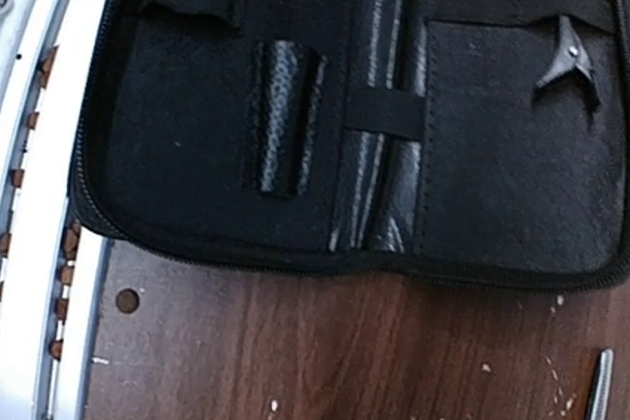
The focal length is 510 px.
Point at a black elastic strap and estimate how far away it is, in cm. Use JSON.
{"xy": [394, 113], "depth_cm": 18.3}
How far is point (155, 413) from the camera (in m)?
0.18
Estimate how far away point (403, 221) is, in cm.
18.1
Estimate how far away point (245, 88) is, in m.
0.18
